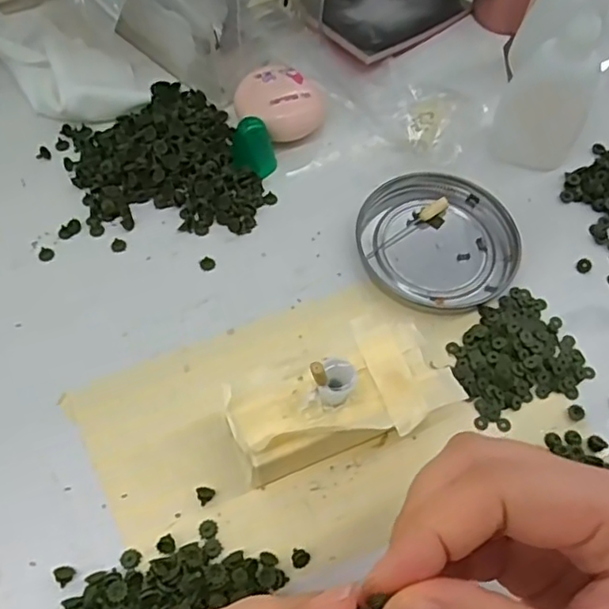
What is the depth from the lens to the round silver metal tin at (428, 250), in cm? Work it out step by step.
Edge pixels: (356, 242), (521, 242)
Real size across the line of sight ≈ 8.3 cm
Size in pixels = 521 - 356 = 165 px
Focal length ≈ 610 px
Depth = focal length · real size / size in pixels = 610 · 8.3 / 165 = 30.7 cm
